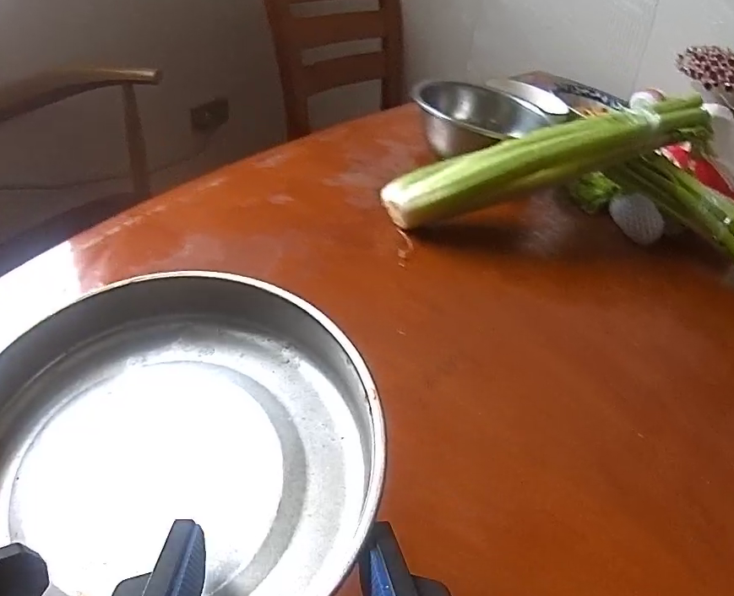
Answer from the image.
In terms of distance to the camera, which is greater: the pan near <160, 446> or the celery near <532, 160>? the celery
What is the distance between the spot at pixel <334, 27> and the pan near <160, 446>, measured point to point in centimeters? 115.6 centimetres
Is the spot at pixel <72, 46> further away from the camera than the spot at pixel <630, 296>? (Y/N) Y
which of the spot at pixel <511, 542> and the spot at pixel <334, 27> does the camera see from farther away the spot at pixel <334, 27>
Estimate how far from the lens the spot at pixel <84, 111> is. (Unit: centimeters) 90.8 centimetres
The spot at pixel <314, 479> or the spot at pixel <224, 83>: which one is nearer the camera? the spot at pixel <314, 479>
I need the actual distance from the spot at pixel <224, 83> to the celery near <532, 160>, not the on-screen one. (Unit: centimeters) 104.0 centimetres
